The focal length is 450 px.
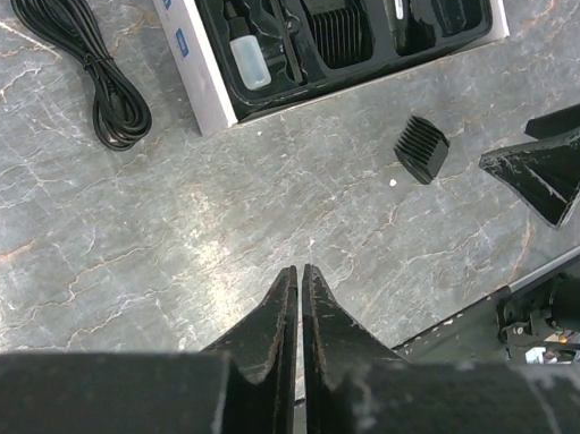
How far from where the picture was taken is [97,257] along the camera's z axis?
0.959 feet

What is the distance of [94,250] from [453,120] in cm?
34.2

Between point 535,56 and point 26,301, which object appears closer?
point 26,301

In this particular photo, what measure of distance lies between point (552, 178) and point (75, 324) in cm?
33.0

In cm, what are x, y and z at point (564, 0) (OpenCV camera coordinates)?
(32.4, -25.6, 51.0)

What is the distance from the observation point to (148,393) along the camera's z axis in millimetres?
34

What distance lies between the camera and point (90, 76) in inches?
11.22

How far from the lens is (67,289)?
0.28 metres

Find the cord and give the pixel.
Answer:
(83, 54)

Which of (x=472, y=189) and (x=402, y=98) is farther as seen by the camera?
(x=472, y=189)

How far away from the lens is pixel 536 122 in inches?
14.31

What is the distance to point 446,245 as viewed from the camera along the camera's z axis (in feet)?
1.44

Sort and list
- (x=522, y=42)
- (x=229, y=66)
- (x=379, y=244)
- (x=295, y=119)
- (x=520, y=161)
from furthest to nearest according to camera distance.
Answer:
(x=522, y=42), (x=379, y=244), (x=295, y=119), (x=520, y=161), (x=229, y=66)

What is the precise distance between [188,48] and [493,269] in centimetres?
38.1

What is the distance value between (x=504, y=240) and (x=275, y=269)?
278 millimetres

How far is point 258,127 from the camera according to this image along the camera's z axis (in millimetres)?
339

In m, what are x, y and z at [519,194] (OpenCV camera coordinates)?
(0.169, -0.017, 0.321)

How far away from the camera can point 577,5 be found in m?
0.52
